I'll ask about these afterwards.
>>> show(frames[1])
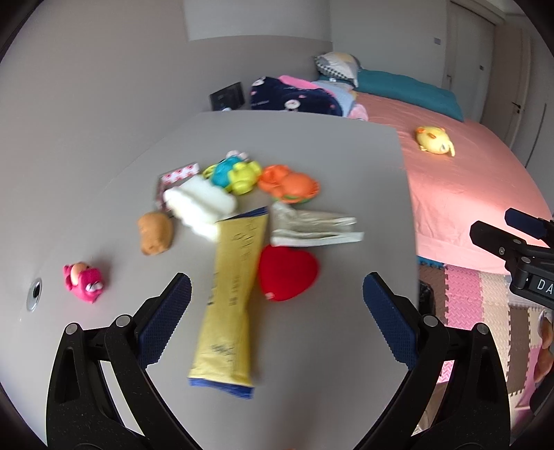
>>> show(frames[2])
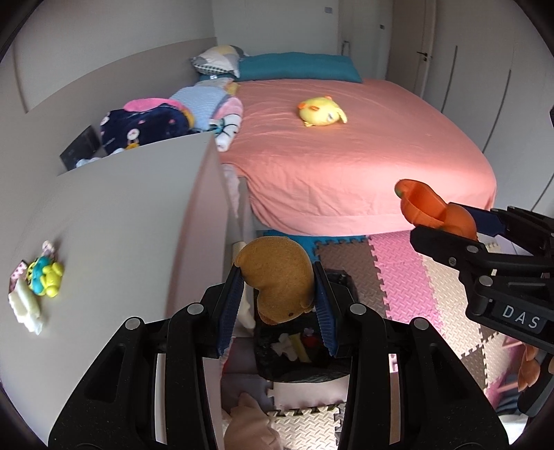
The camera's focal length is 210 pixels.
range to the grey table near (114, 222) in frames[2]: 21.0 centimeters.
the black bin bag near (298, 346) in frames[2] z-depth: 72.4 centimeters.
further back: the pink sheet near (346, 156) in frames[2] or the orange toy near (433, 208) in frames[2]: The pink sheet.
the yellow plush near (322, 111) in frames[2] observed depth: 83.9 centimeters.
